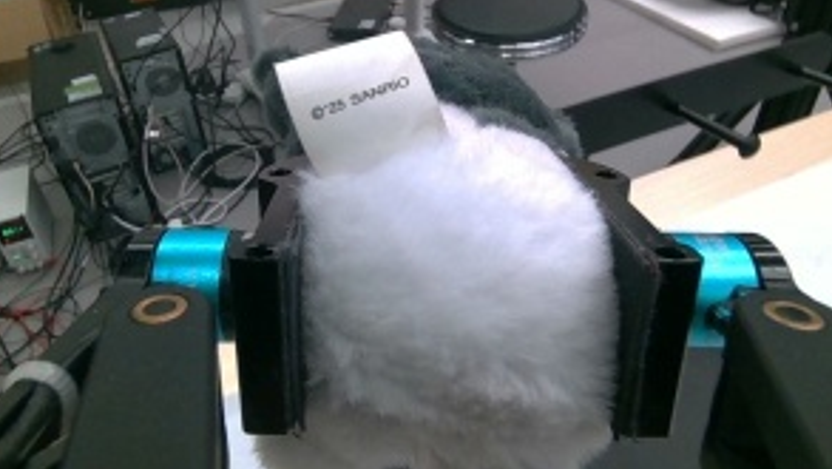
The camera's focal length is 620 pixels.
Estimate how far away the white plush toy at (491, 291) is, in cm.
8.3
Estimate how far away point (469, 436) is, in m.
0.079
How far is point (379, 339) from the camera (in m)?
0.080
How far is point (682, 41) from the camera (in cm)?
206.0
